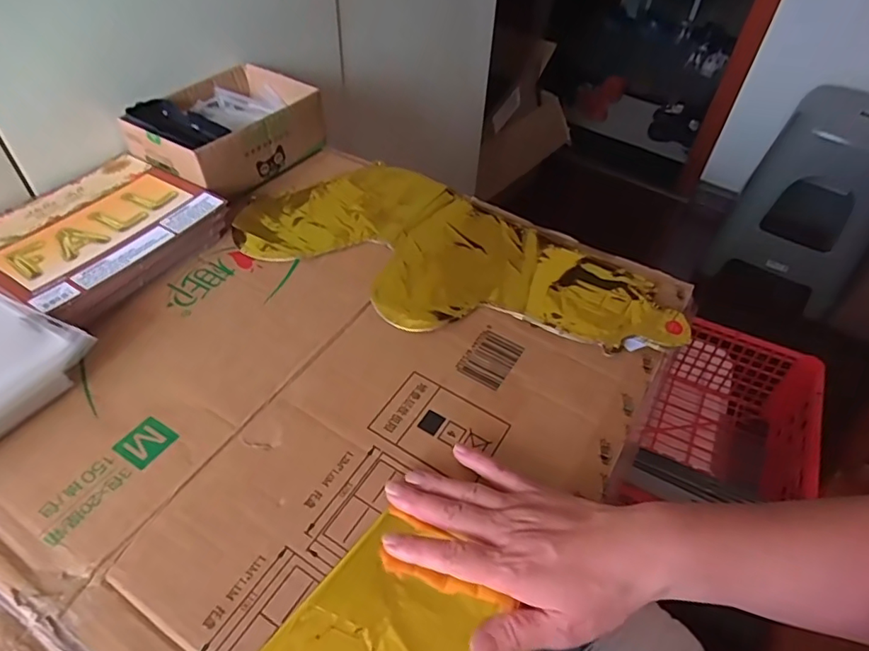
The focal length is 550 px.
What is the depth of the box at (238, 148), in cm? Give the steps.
Edge pixels: (147, 162), (316, 88)
Actual size ≈ 20.9 cm
Apparent size = √((316 - 147)² + (162 - 88)²) = 184 px
Distance from the camera = focal length · actual size / apparent size = 550 · 20.9 / 184 = 62.5 cm
